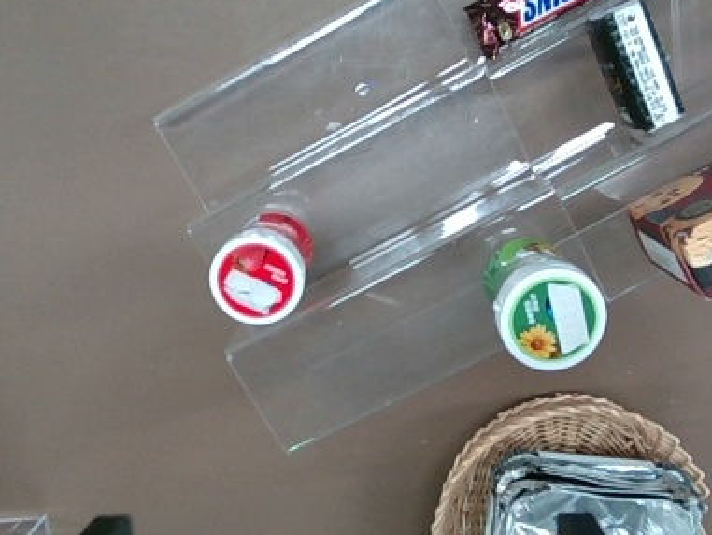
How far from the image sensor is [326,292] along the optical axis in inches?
22.10

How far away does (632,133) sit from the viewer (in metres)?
0.523

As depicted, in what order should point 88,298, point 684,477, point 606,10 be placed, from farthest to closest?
point 88,298 > point 684,477 > point 606,10

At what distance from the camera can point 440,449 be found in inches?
24.92

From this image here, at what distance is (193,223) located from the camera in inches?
23.24

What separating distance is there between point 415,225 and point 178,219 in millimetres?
187

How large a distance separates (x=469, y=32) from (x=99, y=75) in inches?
10.92

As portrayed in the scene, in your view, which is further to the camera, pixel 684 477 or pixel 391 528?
pixel 391 528

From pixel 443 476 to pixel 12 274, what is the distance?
39.2 cm

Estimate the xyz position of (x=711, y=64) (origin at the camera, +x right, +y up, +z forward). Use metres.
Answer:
(0.266, 0.152, 0.544)

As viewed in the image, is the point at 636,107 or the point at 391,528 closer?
the point at 636,107

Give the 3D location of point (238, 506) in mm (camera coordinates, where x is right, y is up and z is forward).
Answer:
(-102, -208, 655)

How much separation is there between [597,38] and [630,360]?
27.2 centimetres

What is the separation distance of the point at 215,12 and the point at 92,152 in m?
0.144

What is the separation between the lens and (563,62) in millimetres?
549

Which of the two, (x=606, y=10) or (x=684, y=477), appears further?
(x=684, y=477)

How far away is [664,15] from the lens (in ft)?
1.754

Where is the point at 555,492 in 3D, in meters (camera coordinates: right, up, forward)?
(0.151, -0.170, 0.551)

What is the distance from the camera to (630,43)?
1.470ft

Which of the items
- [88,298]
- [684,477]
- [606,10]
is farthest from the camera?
[88,298]

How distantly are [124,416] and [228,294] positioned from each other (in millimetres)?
275

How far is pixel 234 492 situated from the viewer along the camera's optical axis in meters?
0.652

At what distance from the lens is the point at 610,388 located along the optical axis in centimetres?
61.3
